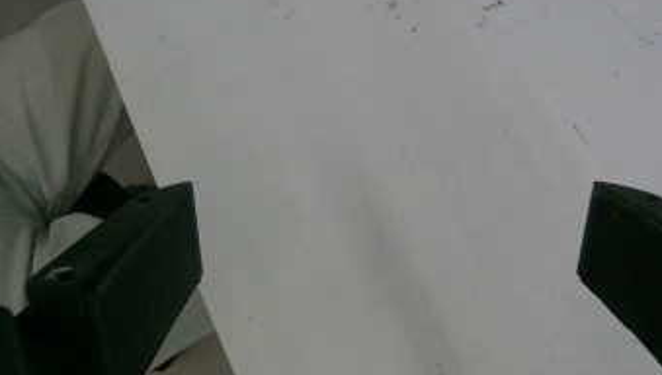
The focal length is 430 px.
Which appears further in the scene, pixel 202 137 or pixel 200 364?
pixel 200 364

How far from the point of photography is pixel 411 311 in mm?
233

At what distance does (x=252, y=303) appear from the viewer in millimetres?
245

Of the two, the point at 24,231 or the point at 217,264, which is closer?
the point at 217,264

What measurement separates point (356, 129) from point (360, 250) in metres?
0.07

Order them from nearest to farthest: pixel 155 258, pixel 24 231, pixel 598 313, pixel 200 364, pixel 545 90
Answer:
pixel 155 258 → pixel 598 313 → pixel 545 90 → pixel 24 231 → pixel 200 364

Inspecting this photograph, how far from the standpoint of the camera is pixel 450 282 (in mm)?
233

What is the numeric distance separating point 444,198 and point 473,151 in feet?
0.11

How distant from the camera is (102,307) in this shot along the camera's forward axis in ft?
0.21

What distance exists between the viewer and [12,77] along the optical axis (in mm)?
445

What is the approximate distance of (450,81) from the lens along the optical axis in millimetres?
255

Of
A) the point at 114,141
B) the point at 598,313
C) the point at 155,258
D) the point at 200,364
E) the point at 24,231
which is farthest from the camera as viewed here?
the point at 200,364

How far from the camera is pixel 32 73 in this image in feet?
1.47

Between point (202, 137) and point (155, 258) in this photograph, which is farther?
point (202, 137)

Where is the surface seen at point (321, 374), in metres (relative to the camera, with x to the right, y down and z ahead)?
(-0.005, 0.101, 0.233)

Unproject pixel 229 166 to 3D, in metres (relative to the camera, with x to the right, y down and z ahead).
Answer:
(-0.062, -0.013, 0.263)

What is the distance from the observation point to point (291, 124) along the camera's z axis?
26.3cm

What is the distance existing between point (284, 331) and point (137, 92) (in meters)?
0.18

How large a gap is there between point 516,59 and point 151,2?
0.25 m

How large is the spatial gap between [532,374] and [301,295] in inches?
5.09

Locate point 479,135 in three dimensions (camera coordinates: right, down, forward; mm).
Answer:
(88, -31, 246)

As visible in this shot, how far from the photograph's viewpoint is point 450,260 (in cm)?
23.5

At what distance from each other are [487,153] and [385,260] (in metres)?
0.09
